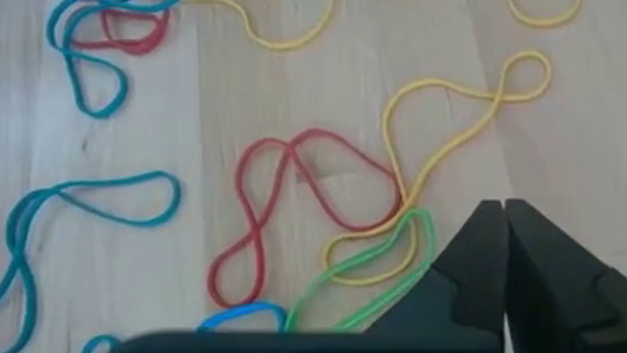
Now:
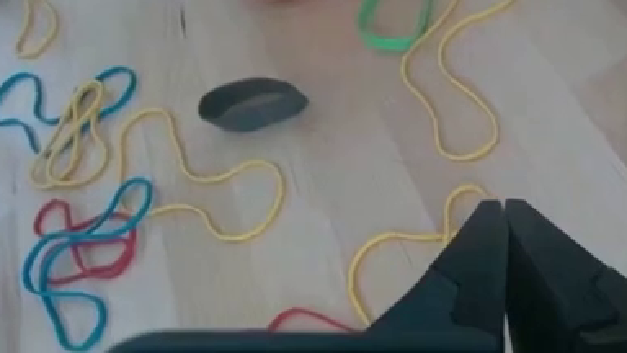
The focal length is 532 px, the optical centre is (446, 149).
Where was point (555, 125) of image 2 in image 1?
out of view
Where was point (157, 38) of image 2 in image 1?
out of view
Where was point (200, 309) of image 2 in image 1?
[223, 107]
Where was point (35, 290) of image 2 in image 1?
[57, 46]
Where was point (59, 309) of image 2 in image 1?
[78, 68]
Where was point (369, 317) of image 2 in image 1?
[396, 161]
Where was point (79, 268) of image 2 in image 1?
[105, 36]
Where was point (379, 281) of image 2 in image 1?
[415, 125]
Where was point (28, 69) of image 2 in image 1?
out of view
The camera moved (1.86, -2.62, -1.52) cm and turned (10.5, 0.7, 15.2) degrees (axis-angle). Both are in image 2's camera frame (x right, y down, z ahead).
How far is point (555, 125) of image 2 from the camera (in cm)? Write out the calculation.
Match in image 1: out of view, so can't triangulate
Estimated depth ≈ 26.7 cm
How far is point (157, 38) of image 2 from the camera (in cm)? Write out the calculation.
Match in image 1: out of view, so can't triangulate
Estimated depth ≈ 36.8 cm
